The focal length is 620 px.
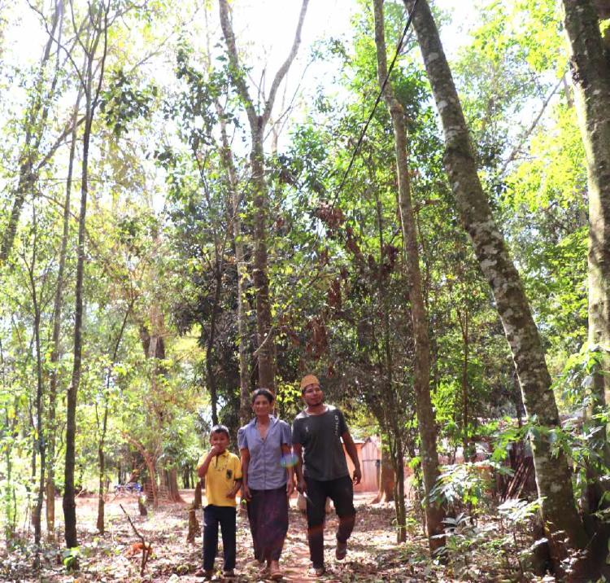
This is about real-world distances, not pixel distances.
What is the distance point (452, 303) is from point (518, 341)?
5.78 meters

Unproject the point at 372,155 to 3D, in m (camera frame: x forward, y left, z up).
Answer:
(9.91, -1.07, 2.17)

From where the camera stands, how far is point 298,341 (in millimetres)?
10422

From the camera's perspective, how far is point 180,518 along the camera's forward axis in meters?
18.3

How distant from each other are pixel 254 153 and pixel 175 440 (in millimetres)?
12244

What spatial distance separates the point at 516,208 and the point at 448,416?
6.01m

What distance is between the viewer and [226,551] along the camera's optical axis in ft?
19.2

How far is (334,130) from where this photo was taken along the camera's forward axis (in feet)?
34.9

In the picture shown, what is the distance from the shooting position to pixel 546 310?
1422cm

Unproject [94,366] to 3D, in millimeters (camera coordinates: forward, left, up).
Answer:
(10430, 3542, -1267)

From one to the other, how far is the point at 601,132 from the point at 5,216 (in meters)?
8.09

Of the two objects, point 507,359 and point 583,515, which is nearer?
point 583,515

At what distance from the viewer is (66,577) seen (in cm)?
670

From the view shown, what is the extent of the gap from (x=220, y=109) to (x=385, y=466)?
14349mm

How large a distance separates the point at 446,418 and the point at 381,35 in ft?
18.8

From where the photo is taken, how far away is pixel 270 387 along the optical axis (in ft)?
38.8

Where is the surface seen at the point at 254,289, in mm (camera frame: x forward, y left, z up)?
(10906, 896, 36)

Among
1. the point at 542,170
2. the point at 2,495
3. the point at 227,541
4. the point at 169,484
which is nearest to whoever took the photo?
the point at 227,541

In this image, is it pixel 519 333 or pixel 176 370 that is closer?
pixel 519 333

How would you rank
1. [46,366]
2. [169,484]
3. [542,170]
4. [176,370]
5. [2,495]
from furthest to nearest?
[169,484]
[176,370]
[542,170]
[46,366]
[2,495]

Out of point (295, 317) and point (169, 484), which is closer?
point (295, 317)

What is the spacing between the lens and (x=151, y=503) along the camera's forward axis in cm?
2423

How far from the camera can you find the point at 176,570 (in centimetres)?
654
